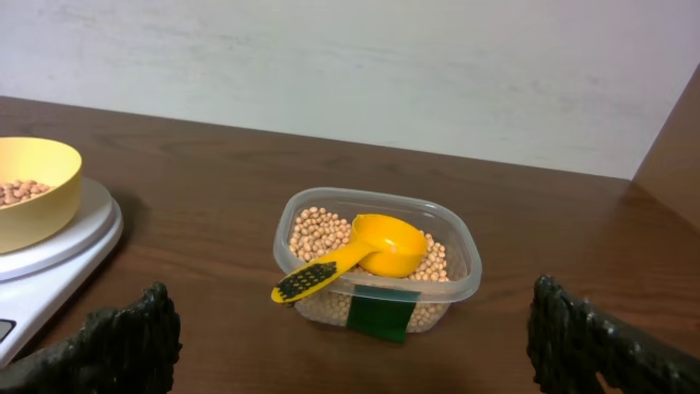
approach-axis distance from the gripper tips to the scoop at [387, 246] (inches)	6.6
left/right shift for the bowl at [37, 159] (inches; count right as positive)	-10.8
the scale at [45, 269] depth along approach from the fingertips (inches)	5.8
forward end effector travel left to the bowl at [37, 159] (inches)	8.7
L/R of the scale w.r.t. gripper	left
